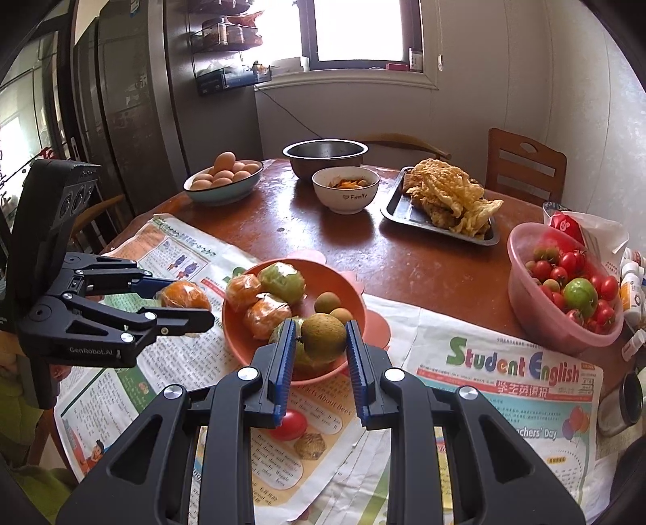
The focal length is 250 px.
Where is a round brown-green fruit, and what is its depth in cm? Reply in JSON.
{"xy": [323, 331], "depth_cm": 11.0}
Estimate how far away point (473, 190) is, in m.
0.34
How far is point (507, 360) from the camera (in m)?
0.18
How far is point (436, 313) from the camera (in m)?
0.24
